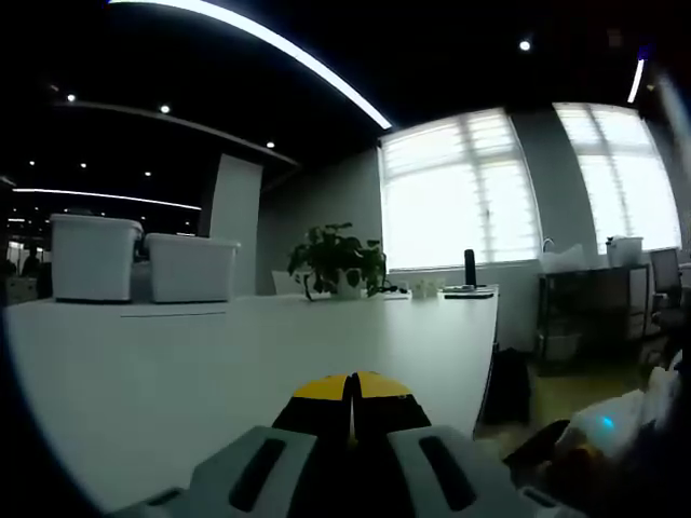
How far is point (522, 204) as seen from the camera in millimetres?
1769

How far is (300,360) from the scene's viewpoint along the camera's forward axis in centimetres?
20.9

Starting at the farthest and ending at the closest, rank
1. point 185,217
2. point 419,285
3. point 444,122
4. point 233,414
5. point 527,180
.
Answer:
point 185,217 → point 444,122 → point 527,180 → point 419,285 → point 233,414

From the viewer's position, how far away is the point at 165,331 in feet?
0.857

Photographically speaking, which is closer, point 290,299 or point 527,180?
point 290,299

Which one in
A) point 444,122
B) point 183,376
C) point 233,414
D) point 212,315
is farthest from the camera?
point 444,122

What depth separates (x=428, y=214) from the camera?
7.727 feet

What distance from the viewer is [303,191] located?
3.489 meters

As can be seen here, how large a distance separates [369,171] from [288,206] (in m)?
1.580

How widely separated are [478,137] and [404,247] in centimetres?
160.4

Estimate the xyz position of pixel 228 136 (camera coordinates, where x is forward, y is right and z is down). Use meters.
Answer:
(2.350, -1.641, -1.682)

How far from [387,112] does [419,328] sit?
306.5 cm

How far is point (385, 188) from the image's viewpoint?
8.791 ft

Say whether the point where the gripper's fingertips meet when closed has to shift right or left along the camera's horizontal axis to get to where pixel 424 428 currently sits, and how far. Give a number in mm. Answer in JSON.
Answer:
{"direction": "right", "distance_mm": 27}

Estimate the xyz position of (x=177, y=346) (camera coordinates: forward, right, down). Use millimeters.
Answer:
(203, -212, 101)

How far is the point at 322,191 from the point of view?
10.667ft

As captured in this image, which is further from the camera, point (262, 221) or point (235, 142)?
point (262, 221)

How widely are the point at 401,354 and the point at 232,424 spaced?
173mm

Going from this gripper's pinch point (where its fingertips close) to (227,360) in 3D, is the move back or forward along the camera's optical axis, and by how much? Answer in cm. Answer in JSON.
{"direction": "forward", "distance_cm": 6.4}

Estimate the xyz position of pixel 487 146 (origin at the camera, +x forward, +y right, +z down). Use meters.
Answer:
(1.972, 1.504, -1.309)

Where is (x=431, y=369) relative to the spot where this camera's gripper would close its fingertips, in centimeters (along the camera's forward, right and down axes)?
(4.4, 6.8, 3.8)

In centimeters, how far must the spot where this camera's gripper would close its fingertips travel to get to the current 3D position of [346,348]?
13.9

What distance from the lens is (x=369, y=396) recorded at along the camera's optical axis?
0.275 ft

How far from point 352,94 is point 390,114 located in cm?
103.2

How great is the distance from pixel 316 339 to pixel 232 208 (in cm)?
302.3

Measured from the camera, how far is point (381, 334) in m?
0.313

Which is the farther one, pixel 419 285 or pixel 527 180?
pixel 527 180
